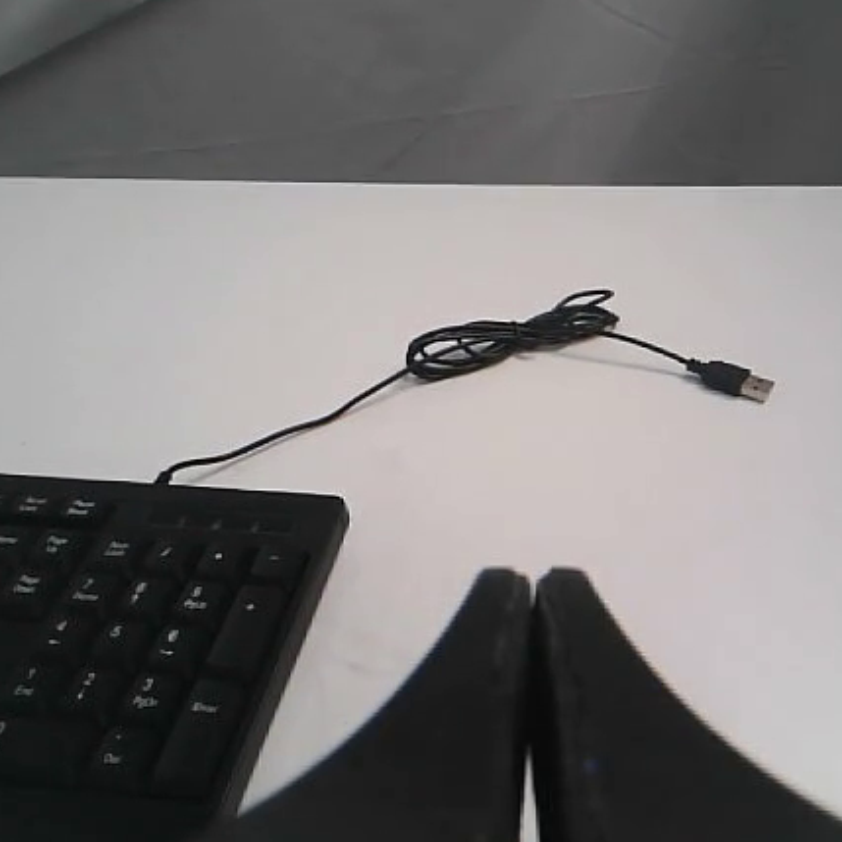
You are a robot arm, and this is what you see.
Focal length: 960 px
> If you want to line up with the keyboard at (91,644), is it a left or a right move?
left
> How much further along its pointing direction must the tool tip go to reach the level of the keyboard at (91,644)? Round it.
17 centimetres
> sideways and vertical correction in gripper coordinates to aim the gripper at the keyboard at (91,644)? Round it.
left by 14 centimetres, down by 11 centimetres
